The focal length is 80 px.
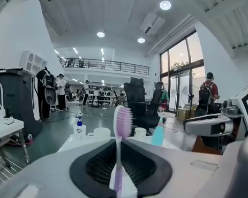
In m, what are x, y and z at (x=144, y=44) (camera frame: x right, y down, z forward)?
(1.677, -4.197, 5.565)

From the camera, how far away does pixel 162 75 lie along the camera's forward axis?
5.46 metres

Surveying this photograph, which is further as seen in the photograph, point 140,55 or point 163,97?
point 140,55

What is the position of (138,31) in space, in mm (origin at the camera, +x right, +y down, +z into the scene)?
(1055, -4512, 4542)

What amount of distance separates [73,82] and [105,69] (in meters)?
2.70

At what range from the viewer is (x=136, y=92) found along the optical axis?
1490 millimetres

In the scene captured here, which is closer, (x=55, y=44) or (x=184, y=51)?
(x=184, y=51)

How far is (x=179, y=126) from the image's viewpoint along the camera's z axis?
222.2 centimetres

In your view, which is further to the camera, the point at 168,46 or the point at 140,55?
the point at 140,55

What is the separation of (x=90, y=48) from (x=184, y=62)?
638.3 cm

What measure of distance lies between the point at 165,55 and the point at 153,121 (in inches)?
232.22

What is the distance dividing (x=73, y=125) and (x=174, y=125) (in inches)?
118.78

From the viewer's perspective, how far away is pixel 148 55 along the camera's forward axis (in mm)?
6036

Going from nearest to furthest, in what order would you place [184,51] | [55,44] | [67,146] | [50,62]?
1. [67,146]
2. [50,62]
3. [184,51]
4. [55,44]

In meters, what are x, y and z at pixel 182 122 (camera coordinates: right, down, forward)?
(2.266, 0.896, 2.706)

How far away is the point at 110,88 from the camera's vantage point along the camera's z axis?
617.4 cm

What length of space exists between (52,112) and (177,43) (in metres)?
7.26

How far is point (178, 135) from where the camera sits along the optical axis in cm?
166.0

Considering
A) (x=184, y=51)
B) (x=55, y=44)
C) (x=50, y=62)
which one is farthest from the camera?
(x=55, y=44)

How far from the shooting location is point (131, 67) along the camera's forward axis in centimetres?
620.2

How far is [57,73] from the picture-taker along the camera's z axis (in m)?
3.05

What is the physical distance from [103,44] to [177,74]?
5.44 m

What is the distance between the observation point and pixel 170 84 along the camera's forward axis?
185.65 inches
